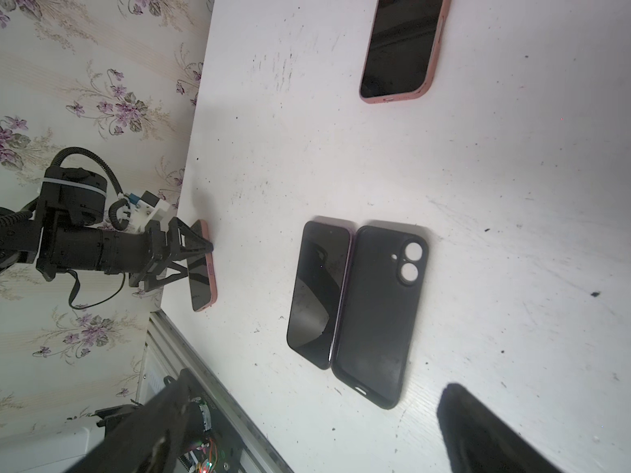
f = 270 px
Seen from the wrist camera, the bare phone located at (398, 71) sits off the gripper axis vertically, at 4.1 inches up.
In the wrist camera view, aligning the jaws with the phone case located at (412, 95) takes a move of 3.8 inches to the right and 3.4 inches up.
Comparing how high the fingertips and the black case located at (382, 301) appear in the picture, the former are lower.
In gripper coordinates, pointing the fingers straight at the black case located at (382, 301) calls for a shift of 2.8 inches to the right and 3.0 inches down.
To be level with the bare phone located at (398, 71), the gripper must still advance 9.4 inches.
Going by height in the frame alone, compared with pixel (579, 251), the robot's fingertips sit lower.
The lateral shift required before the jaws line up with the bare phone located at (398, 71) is 3.4 inches to the right.
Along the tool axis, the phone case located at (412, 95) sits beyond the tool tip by 8.7 inches.
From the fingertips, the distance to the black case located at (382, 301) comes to 7.0 inches.
